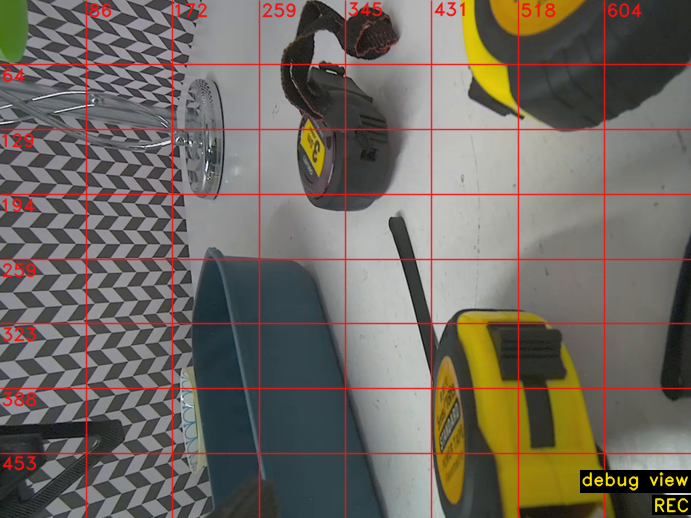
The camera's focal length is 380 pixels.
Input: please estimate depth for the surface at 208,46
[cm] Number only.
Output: 53.4
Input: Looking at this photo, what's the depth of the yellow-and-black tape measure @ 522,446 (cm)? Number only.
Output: 7.5
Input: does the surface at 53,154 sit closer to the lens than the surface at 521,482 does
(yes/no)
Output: No
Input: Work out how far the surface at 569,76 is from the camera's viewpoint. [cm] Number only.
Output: 8.1
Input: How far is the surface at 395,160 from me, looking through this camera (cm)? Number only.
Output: 19.6
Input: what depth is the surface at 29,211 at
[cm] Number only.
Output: 70.1
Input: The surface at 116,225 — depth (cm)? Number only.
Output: 74.8
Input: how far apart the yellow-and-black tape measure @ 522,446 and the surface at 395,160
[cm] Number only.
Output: 14.8
